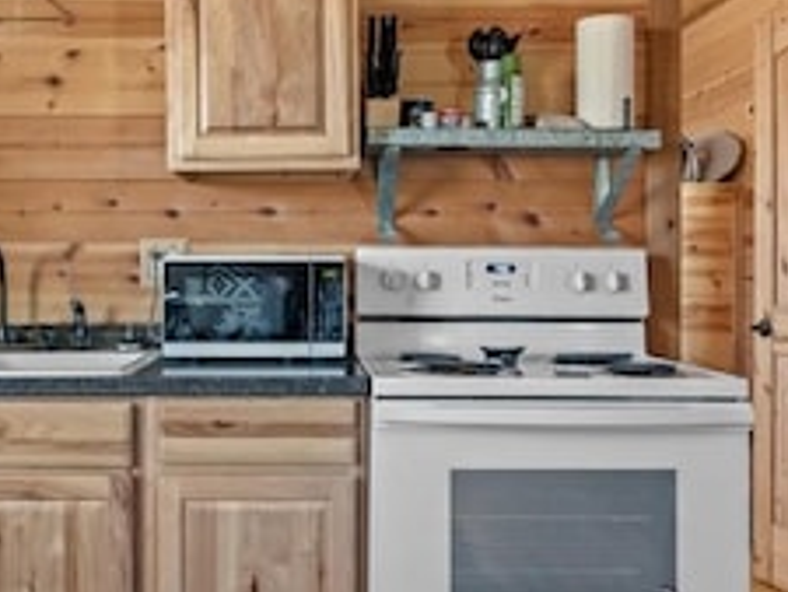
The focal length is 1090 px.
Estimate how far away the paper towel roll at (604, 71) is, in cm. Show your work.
Edge pixels: (604, 13), (604, 129)
Physical size ~ 30.3 cm
Size in pixels = 129 - 13 = 116 px
Depth = focal length * physical size / size in pixels = 1090 * 30.3 / 116 = 284.7 cm
